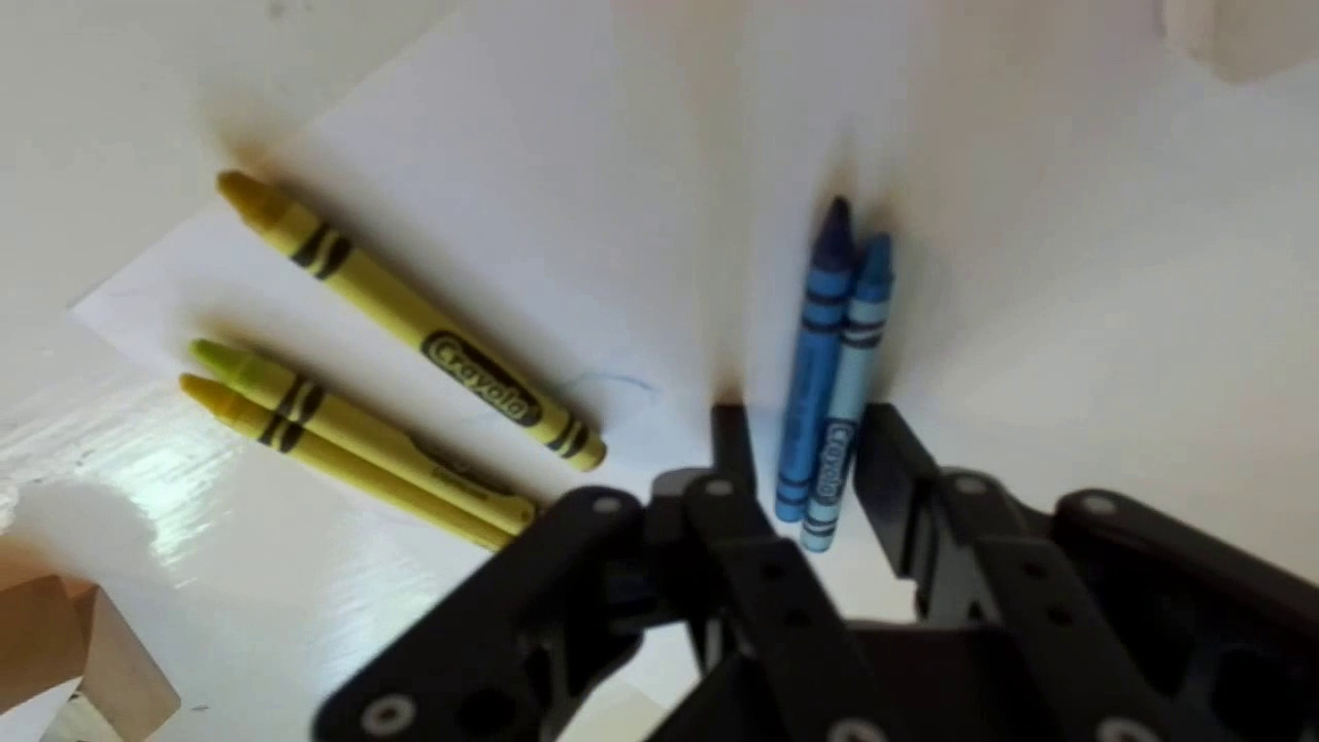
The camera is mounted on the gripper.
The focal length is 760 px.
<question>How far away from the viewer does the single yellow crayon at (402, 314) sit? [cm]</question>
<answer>13.6 centimetres</answer>
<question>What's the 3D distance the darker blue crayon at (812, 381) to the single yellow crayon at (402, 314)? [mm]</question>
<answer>80 millimetres</answer>
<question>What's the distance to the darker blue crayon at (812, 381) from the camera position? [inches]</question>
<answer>6.1 inches</answer>
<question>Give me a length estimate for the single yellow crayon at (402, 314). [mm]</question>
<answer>91 millimetres</answer>
